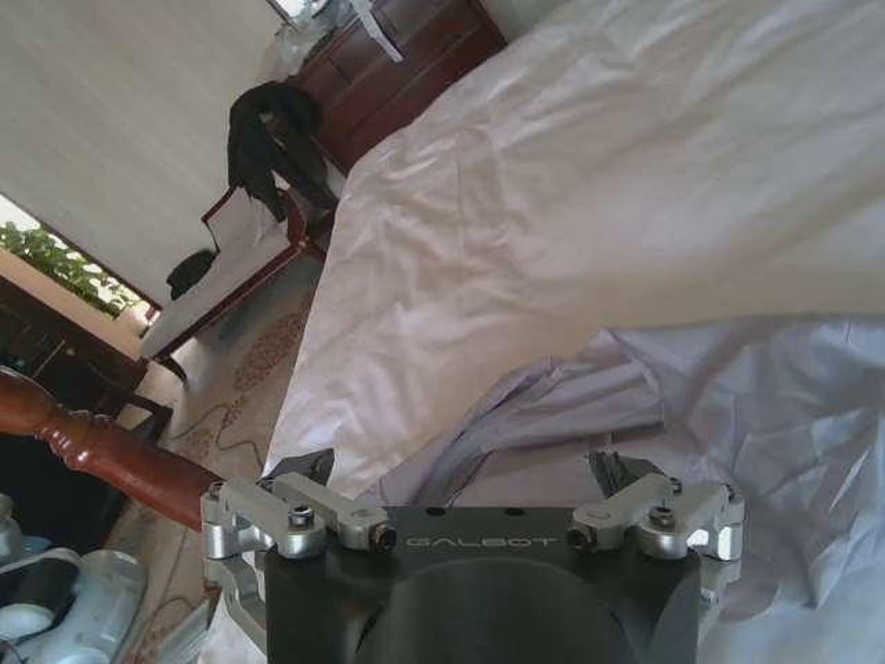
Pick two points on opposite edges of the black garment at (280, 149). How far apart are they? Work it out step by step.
Actual span ≈ 46.1 cm
Edge pixels: (229, 158), (312, 145)
Span in the image = √((312 − 229)² + (158 − 145)²) = 84 px
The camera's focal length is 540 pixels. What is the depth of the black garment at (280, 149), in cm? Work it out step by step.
Distance from the camera = focal length × actual span ÷ span in the image = 540 × 46.1 ÷ 84 = 296.4 cm
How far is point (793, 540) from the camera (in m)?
0.329
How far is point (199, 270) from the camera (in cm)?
393.5
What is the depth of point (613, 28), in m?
1.066
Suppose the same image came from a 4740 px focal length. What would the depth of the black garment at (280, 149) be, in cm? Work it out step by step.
Distance from the camera = focal length × actual span ÷ span in the image = 4740 × 46.1 ÷ 84 = 2601.4 cm
